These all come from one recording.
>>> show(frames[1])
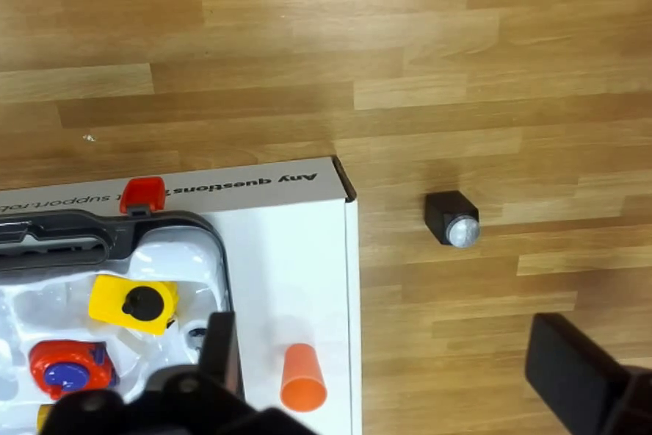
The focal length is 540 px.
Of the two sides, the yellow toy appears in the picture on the left.
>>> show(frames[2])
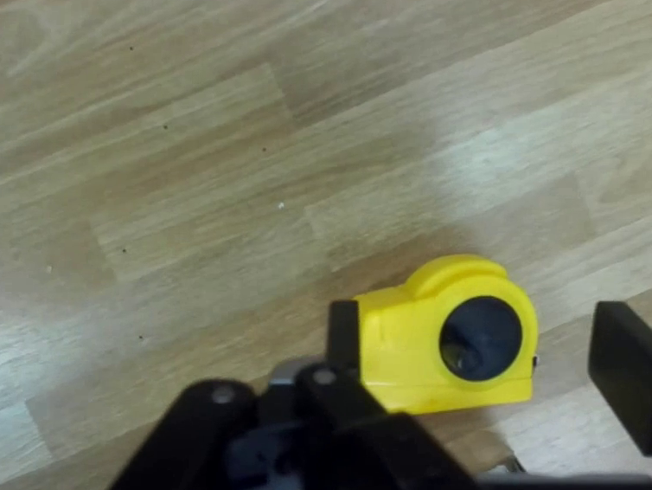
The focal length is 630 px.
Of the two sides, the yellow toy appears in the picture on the right.
